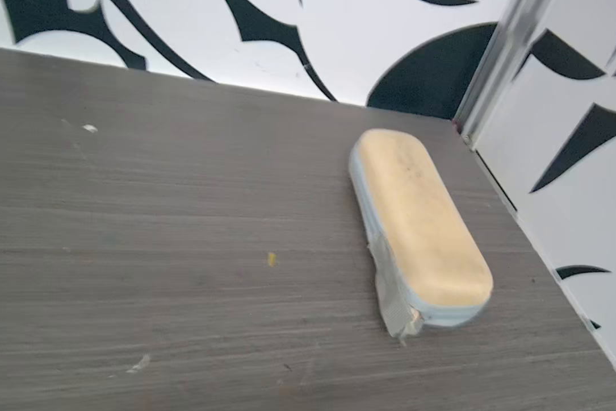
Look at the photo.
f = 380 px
- beige oblong case pixel: x=420, y=223
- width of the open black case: Not visible.
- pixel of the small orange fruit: Small orange fruit not visible.
